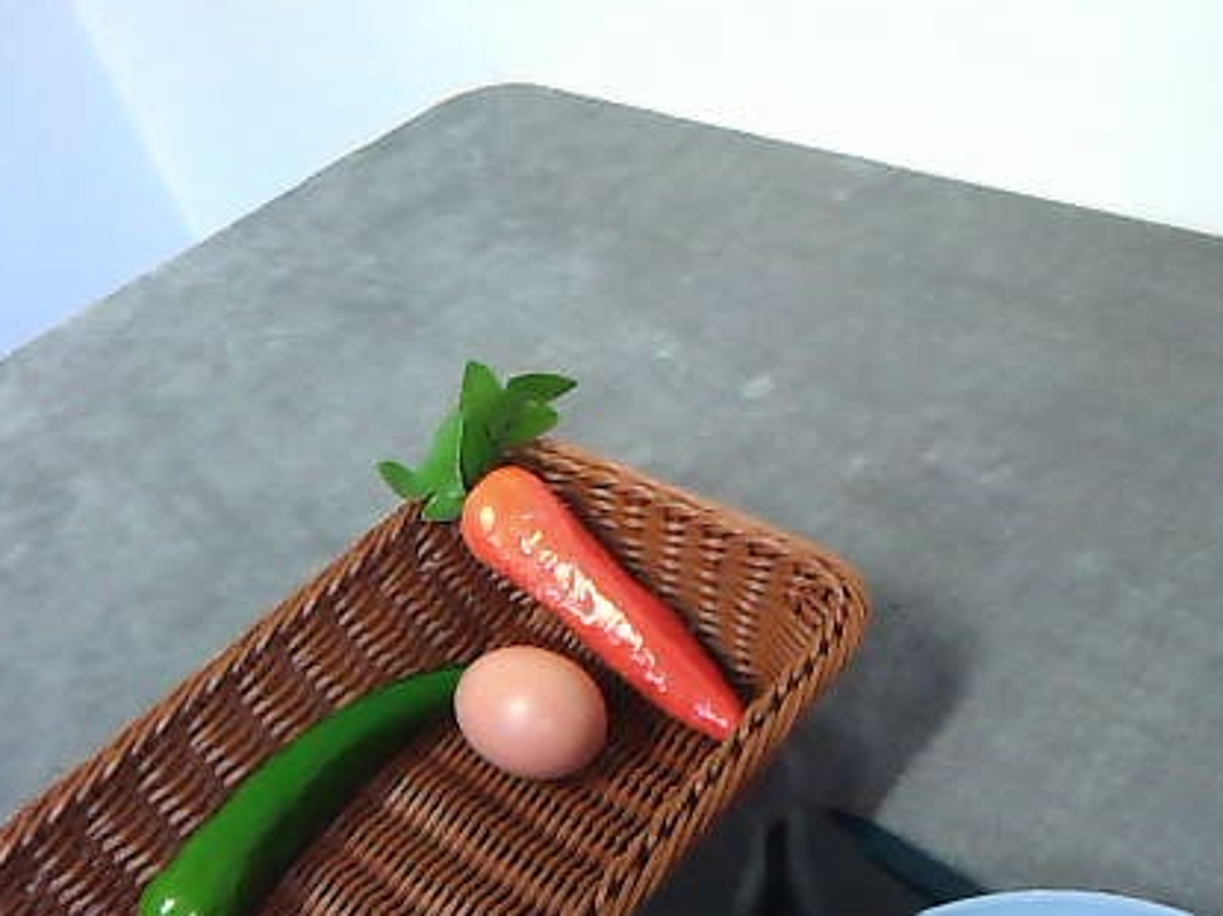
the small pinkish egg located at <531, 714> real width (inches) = 2.0
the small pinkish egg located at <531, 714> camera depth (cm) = 44.0
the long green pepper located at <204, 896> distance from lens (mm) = 415
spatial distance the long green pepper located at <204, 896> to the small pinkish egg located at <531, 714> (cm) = 11.3
